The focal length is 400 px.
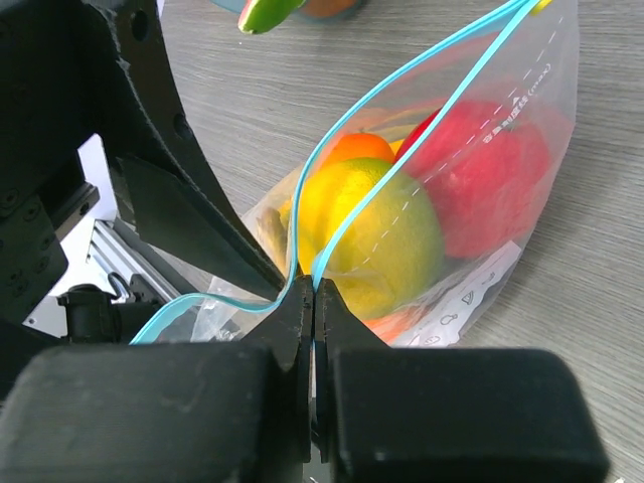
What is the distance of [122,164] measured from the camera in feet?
0.440

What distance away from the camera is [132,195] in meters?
0.146

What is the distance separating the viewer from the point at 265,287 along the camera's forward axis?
0.163 m

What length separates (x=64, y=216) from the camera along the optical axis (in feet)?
0.482

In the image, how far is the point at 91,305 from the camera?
476mm

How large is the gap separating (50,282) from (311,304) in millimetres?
103

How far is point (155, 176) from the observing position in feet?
0.432

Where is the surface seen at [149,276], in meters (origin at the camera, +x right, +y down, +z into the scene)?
(-0.269, 0.054, 0.605)

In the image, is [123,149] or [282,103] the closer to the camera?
[123,149]

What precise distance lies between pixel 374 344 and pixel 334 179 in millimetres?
89

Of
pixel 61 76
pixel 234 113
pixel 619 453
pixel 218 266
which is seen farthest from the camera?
pixel 234 113

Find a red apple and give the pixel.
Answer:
(487,181)

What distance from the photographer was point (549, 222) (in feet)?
0.845

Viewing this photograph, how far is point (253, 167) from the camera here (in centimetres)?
46.0

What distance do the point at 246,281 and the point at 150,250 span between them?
1.676 ft

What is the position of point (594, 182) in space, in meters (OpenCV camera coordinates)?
(0.168, -0.036, 0.243)

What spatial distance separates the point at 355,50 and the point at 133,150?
0.986 ft

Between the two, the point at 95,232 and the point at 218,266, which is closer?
the point at 218,266

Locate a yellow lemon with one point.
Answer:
(372,231)
